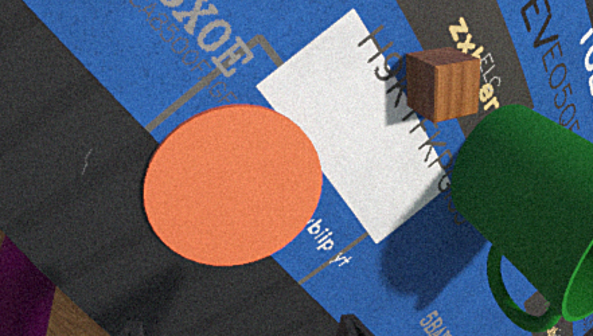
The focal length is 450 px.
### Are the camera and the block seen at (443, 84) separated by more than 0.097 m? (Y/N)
Y

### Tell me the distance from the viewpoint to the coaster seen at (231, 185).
0.214 m

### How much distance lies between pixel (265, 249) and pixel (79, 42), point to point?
0.142 m

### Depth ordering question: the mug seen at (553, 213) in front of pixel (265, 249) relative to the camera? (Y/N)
Y

